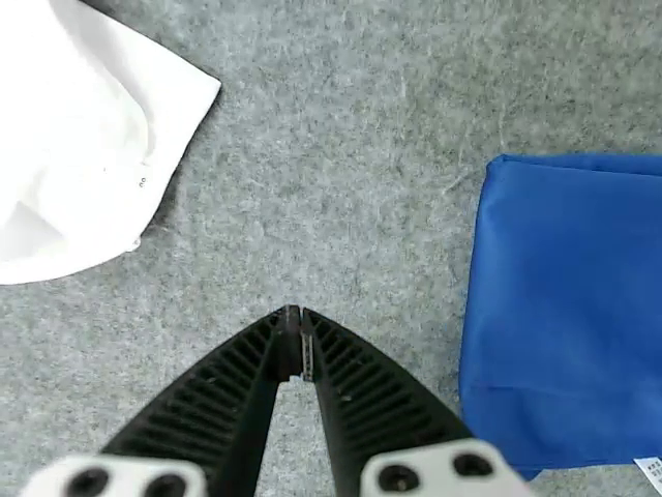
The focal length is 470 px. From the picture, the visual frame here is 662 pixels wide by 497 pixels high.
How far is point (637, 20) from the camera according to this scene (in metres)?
0.191

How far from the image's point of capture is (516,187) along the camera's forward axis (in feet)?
0.685

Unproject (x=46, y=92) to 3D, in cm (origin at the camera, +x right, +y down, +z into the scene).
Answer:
(-11.3, -6.3, 19.6)

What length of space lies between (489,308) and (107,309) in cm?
18.8

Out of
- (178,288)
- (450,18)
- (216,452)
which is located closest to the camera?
(216,452)

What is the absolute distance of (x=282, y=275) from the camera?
22.9cm

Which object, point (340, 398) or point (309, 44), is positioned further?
point (309, 44)

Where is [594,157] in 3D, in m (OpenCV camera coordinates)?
(0.120, -0.038, 0.207)

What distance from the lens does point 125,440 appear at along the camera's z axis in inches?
3.23

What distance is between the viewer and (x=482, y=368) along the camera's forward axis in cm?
23.6

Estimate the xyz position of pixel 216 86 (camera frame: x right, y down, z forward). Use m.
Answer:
(-0.043, -0.066, 0.198)

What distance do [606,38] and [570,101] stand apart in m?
0.027

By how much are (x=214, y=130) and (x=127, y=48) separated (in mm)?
46

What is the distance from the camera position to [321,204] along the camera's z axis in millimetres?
217

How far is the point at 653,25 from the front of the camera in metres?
0.192

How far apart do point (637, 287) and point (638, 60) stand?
0.102 meters

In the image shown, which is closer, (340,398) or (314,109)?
(340,398)

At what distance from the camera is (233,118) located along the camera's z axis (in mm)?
204

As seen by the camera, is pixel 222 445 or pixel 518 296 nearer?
pixel 222 445

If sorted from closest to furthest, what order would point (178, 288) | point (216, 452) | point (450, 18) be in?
1. point (216, 452)
2. point (450, 18)
3. point (178, 288)

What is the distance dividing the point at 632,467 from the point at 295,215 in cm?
24.2

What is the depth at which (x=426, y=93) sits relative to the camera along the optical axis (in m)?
0.201

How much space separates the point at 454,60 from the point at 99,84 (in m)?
0.148
